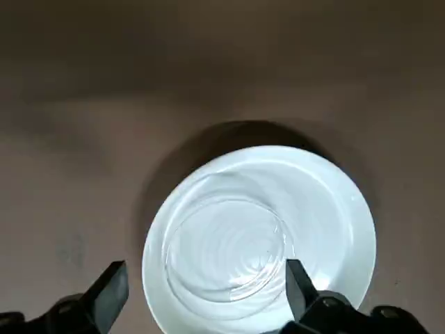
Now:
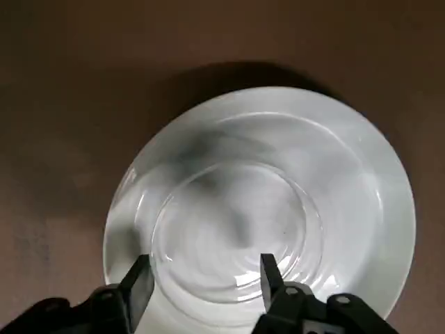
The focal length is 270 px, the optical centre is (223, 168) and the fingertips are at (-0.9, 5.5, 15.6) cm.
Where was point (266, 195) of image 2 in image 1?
[256, 223]
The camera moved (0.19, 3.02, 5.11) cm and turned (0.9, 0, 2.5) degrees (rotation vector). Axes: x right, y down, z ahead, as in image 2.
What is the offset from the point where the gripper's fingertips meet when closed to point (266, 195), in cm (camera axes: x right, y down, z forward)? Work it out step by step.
Same point in image 1: (256, 223)
Lens distortion: small
Without the rotation = (256, 223) rotated by (-0.9, 0, -2.5) degrees = (259, 226)
Parallax in y = 226 - 195 = 31 px
Pixels from centre = 226 - 168 = 58 px
Depth = (focal length · move down - pixels from centre · move ahead) / parallax = (270 · 3.02 - 58 · 5.11) / 31 = (815.4 - 296.38) / 31 = 519.02 / 31 = 16.7 cm
Right of the camera = (x - centre x) · depth / focal length = (266 - 223) · 16.7 / 270 = 2.7 cm
Down from the camera = (y - centre y) · depth / focal length = (195 - 168) · 16.7 / 270 = 1.7 cm
From the fingertips = (right, down, depth) - fingertips = (2.7, 1.7, 16.7) - (-0.9, 5.5, 15.6) = (3.6, -3.8, 1.1) cm
Between the fingers? no
